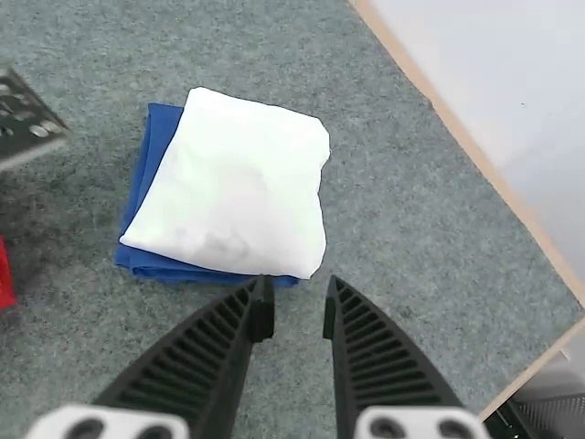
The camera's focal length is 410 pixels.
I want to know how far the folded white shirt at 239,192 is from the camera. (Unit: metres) approx. 0.297 m
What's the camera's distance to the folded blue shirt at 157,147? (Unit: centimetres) approx. 30.9 cm
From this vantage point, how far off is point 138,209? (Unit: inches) approx. 11.2 in
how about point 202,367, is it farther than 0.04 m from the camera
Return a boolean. true
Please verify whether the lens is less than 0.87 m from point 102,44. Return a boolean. true
